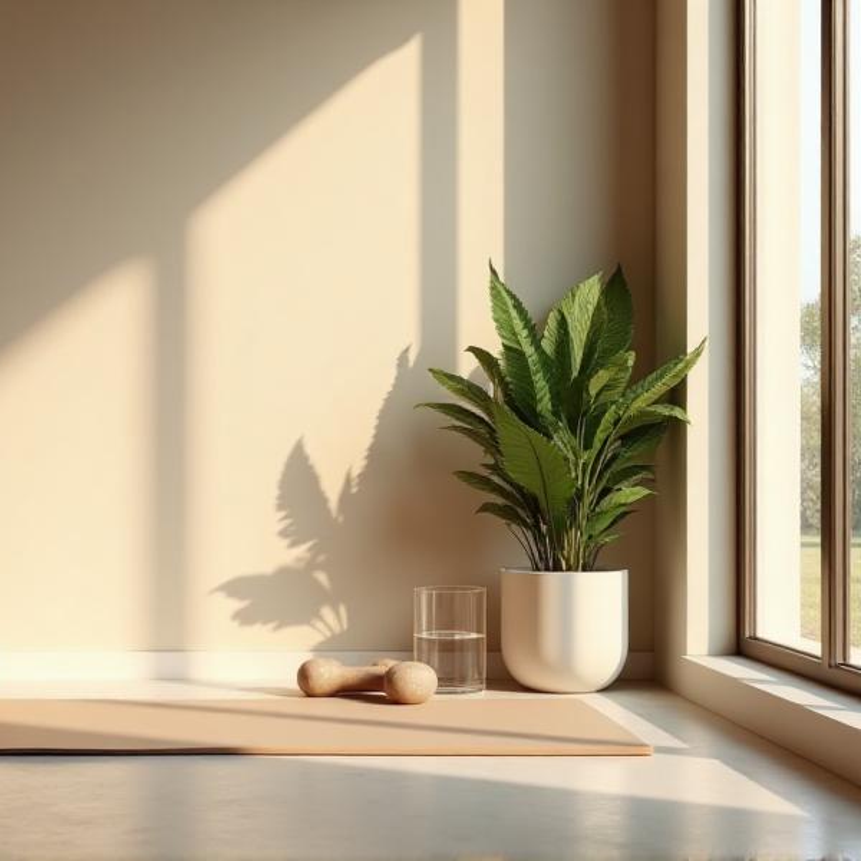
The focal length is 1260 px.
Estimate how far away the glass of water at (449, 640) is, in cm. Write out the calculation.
Opposite edges: (449, 586), (449, 693)
Physical size ≈ 24.9 cm
Size in pixels = 693 − 586 = 107 px
Depth = focal length × physical size / size in pixels = 1260 × 24.9 / 107 = 293.2 cm
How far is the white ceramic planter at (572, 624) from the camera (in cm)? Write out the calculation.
Opposite edges: (499, 631), (628, 631)
Physical size ≈ 30.0 cm
Size in pixels = 628 − 499 = 129 px
Depth = focal length × physical size / size in pixels = 1260 × 30.0 / 129 = 293.0 cm
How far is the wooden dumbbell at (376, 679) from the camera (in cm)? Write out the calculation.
Opposite edges: (296, 679), (438, 684)
Physical size ≈ 32.0 cm
Size in pixels = √((438 − 296)² + (684 − 679)²) = 142 px
Depth = focal length × physical size / size in pixels = 1260 × 32.0 / 142 = 283.9 cm
